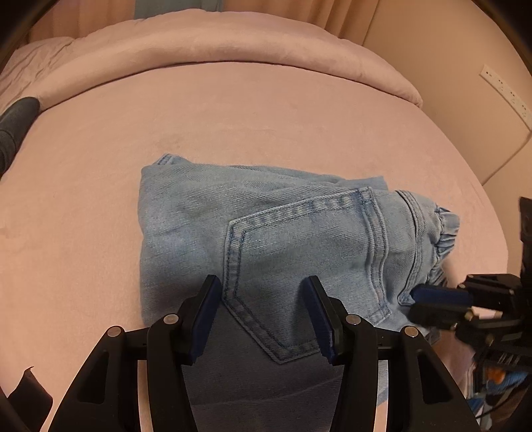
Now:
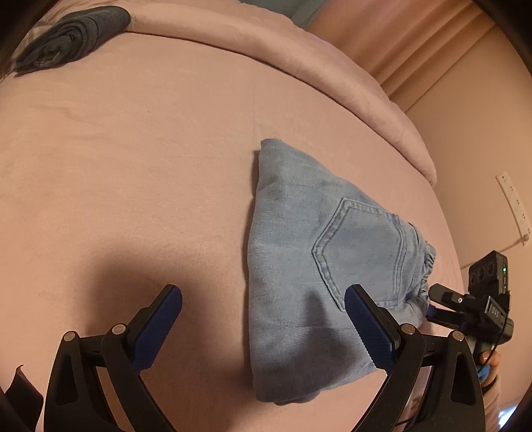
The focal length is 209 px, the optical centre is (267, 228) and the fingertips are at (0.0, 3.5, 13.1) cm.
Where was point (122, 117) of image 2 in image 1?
[37, 210]
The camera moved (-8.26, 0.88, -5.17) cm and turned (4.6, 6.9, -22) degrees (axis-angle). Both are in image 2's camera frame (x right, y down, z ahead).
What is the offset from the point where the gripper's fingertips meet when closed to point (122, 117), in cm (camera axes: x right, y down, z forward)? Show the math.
Match in image 1: (37, 210)
Lens distortion: too large to triangulate
Depth ≈ 13.8 cm
Right of the camera ≈ -13.5 cm
Down from the camera ≈ -10.4 cm
From the fingertips = (right, down, depth) - fingertips = (-13.5, -10.4, 13.8) - (0.0, 3.5, 13.1) = (-13.5, -13.9, 0.7) cm
If I closed now, would that point be between the fingertips? no
